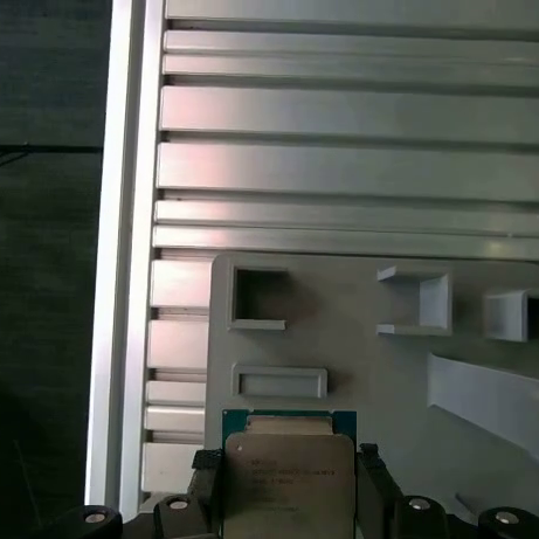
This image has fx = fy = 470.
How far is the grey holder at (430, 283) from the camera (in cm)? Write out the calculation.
Physical span ≈ 3.8 cm
Opposite edges: (414, 265), (414, 334)
Span in the image = 334 - 265 = 69 px
Depth = focal length × physical span / span in the image = 470 × 3.8 / 69 = 25.9 cm
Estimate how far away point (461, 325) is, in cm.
29.1
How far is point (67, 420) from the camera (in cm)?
111.7
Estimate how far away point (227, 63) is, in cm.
31.0
